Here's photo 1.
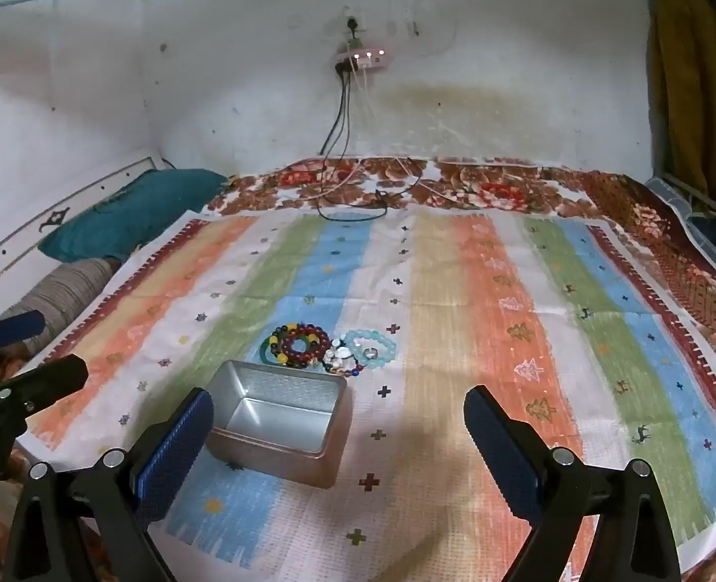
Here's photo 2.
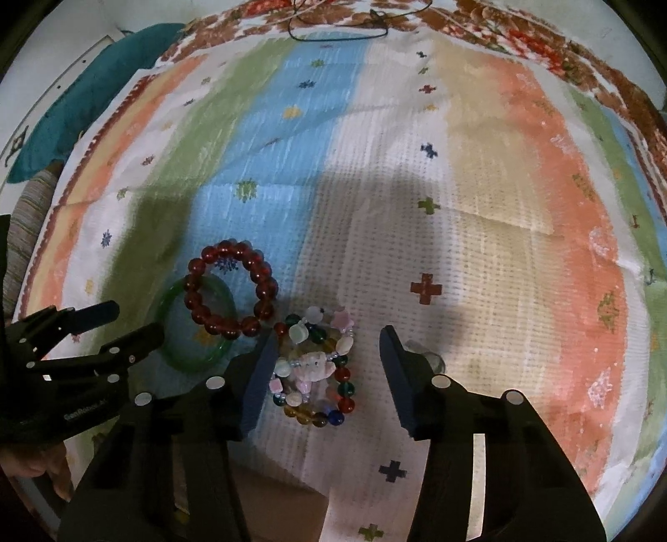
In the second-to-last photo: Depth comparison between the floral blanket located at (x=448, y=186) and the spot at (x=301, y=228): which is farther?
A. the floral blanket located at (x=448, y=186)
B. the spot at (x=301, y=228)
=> A.
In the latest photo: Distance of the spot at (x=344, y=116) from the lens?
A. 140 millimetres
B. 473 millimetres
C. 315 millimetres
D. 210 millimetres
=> D.
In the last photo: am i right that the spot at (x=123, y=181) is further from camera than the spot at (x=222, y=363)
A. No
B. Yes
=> B.
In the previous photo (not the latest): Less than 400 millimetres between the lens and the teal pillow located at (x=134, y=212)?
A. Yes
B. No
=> B.
